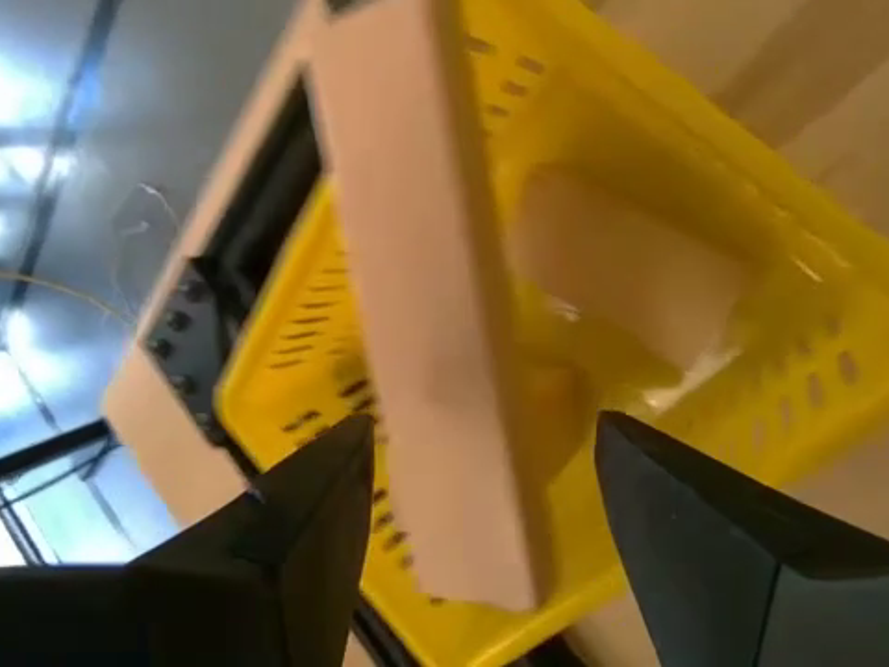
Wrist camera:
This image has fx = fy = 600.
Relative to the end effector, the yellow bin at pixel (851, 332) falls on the right.
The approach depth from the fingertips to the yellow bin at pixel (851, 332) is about 2 centimetres.
